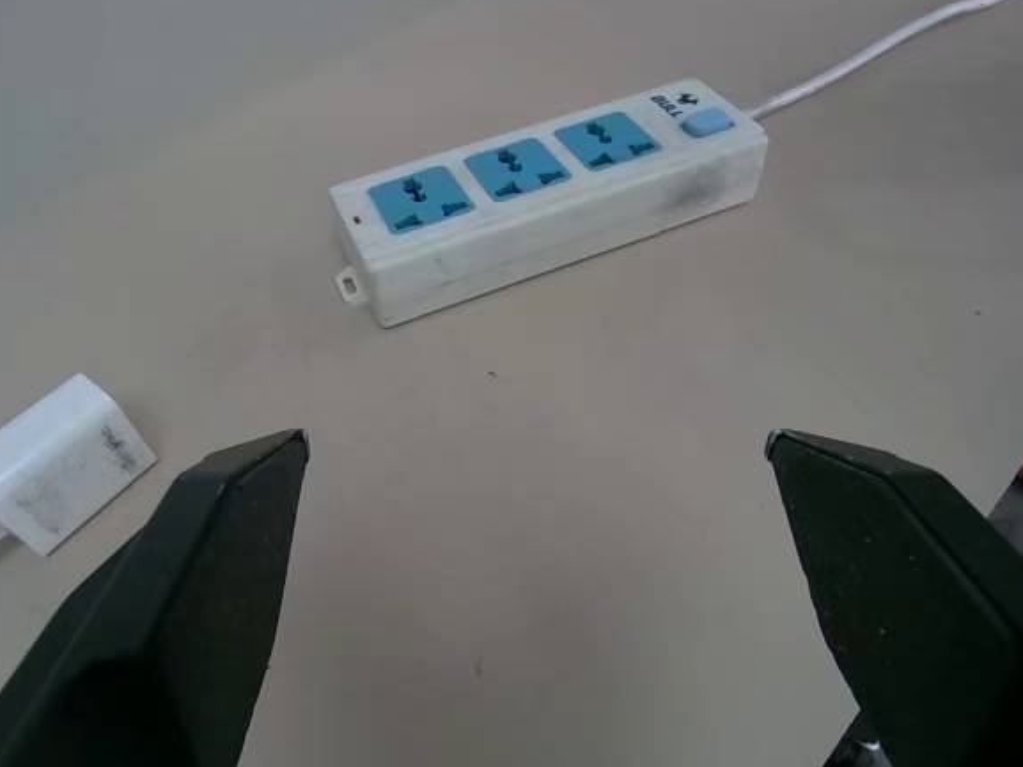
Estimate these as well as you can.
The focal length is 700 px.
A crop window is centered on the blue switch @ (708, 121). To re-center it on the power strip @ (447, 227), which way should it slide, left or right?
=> Left
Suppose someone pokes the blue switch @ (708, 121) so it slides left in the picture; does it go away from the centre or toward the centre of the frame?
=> Toward the centre
